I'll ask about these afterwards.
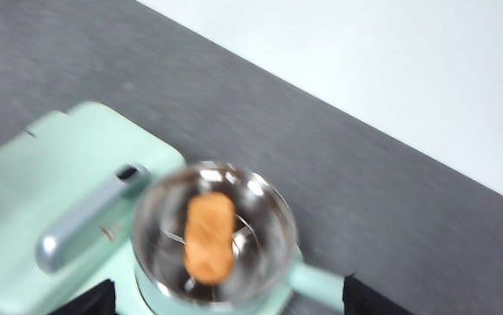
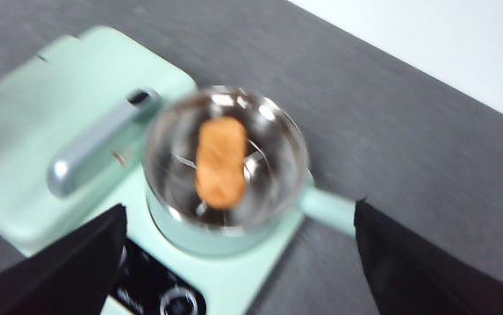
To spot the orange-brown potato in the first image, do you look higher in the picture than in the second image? no
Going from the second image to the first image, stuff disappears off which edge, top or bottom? bottom
